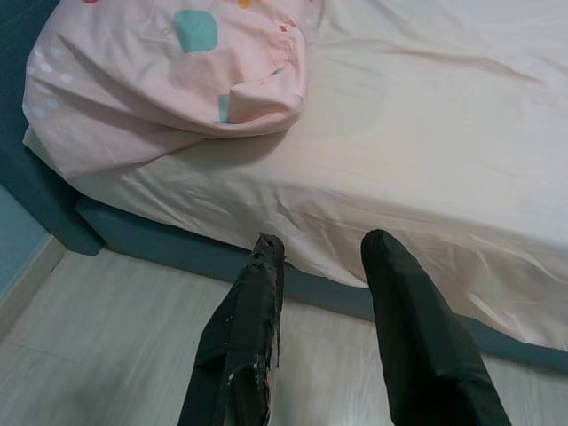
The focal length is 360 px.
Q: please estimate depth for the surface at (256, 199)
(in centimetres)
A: In camera coordinates, the surface at (256, 199) has a depth of 53.3 centimetres.
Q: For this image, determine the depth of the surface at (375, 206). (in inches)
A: The z-distance from the camera to the surface at (375, 206) is 19.9 inches.
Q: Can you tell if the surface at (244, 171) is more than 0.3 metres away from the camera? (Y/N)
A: Y
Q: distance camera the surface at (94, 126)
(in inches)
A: Along the camera's viewing axis, the surface at (94, 126) is 20.0 inches out.
